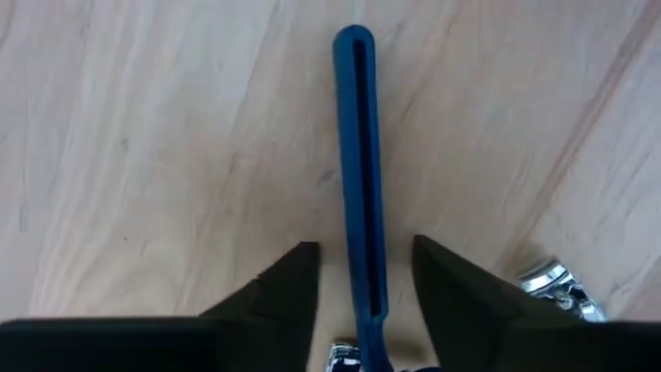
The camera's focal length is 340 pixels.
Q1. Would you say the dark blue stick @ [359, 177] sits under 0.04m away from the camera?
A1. No

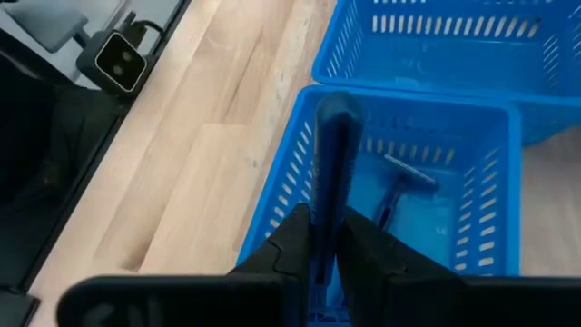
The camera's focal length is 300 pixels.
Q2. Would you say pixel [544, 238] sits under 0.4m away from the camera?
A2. Yes

